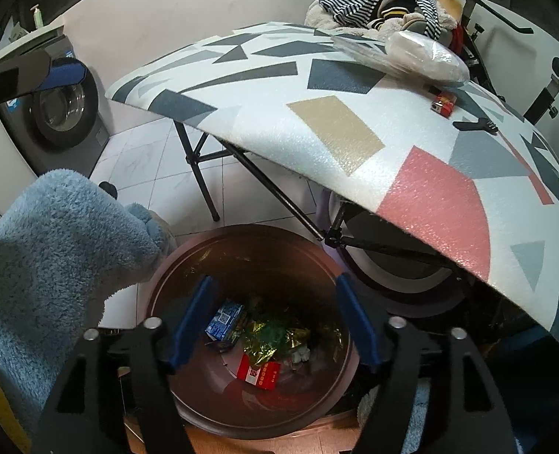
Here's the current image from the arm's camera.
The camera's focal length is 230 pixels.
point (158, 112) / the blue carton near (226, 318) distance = 357 millimetres.
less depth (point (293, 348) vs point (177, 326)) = Point (177, 326).
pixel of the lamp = Not visible.
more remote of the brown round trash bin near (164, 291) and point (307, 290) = Point (307, 290).
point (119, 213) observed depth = 312 millimetres.
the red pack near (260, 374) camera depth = 356 millimetres.
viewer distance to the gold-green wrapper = 388 millimetres.
